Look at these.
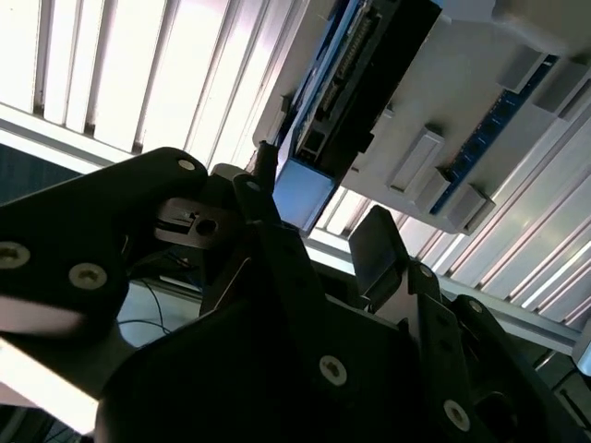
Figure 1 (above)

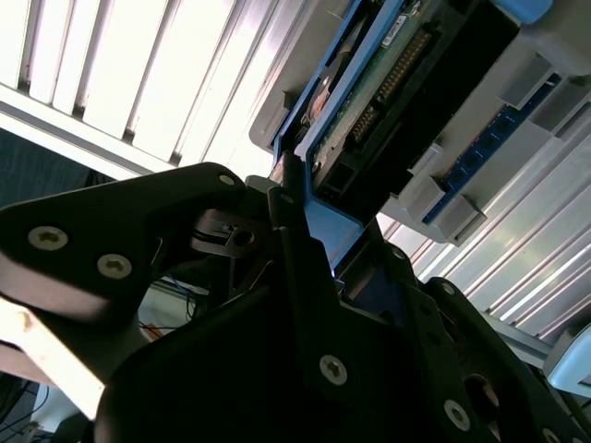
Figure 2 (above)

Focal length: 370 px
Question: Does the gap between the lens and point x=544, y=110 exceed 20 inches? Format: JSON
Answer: {"result": false}

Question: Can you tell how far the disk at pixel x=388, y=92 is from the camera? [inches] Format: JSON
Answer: {"result_in": 4.5}

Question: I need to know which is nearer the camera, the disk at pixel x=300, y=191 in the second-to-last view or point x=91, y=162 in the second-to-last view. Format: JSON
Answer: {"result": "disk at pixel x=300, y=191 in the second-to-last view"}

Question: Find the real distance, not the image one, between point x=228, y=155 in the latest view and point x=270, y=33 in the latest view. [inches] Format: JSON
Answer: {"result_in": 3.8}

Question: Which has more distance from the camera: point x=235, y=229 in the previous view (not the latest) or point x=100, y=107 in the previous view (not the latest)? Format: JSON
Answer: {"result": "point x=100, y=107 in the previous view (not the latest)"}

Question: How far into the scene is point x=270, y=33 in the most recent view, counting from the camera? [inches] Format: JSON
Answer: {"result_in": 9.9}

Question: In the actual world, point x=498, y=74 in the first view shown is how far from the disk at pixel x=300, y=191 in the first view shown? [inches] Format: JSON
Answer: {"result_in": 8.2}

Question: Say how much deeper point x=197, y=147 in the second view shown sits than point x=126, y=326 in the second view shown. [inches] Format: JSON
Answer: {"result_in": 9.0}

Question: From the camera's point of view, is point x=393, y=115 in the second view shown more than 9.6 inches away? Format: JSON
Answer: {"result": false}

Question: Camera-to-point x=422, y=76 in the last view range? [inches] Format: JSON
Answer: {"result_in": 4.4}

